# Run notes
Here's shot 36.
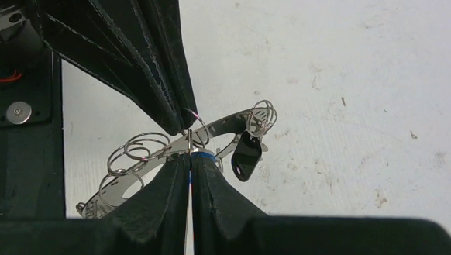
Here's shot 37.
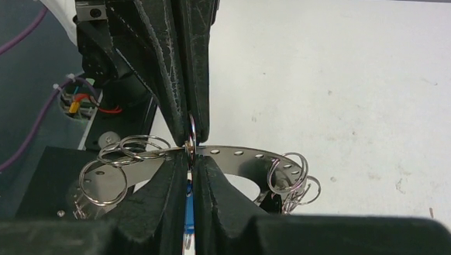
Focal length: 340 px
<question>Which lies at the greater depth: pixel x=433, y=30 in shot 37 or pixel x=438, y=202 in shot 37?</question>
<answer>Pixel x=433, y=30 in shot 37</answer>
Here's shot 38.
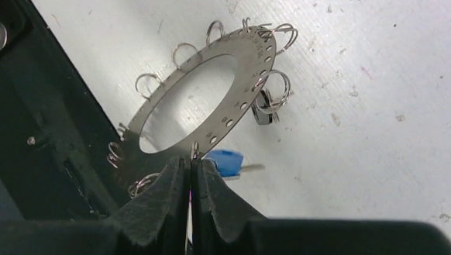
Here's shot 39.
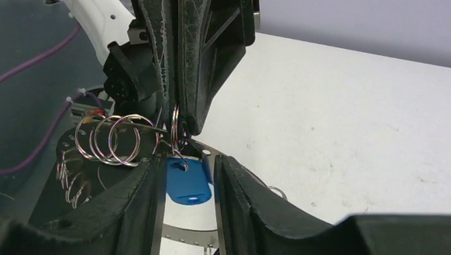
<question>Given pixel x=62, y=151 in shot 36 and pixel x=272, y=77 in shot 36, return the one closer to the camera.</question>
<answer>Pixel x=62, y=151 in shot 36</answer>
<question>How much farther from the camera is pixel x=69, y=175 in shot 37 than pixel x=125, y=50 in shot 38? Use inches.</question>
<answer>4.8 inches</answer>
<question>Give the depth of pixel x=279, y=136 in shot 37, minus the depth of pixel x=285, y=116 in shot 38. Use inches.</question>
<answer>7.2 inches</answer>
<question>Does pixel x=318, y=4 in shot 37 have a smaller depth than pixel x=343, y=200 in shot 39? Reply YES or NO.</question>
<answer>NO</answer>
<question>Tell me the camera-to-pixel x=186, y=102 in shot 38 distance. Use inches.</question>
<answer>11.2 inches</answer>
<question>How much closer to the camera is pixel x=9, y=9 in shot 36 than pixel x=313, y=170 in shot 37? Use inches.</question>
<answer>11.3 inches</answer>
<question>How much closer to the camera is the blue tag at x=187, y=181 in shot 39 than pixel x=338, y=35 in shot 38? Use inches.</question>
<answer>4.8 inches</answer>
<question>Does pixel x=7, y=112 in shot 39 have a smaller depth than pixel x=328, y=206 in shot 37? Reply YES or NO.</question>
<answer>NO</answer>
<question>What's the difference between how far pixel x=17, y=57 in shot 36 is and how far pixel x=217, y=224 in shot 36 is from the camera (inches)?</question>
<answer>11.5 inches</answer>
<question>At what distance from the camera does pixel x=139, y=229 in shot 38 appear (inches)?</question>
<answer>2.8 inches</answer>
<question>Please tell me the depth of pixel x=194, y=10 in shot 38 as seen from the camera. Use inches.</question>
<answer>10.9 inches</answer>
